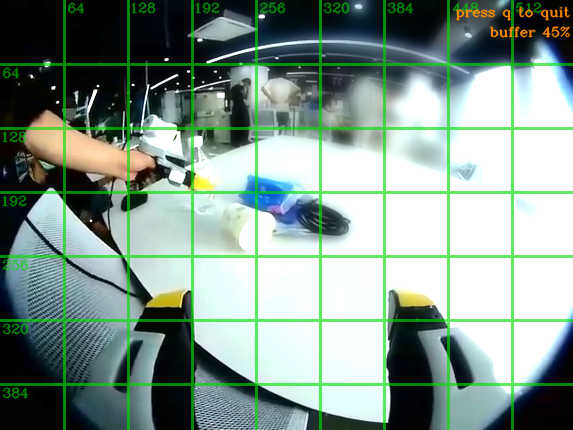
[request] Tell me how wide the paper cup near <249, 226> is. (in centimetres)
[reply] 9.4
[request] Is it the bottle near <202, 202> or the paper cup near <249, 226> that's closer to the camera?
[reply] paper cup
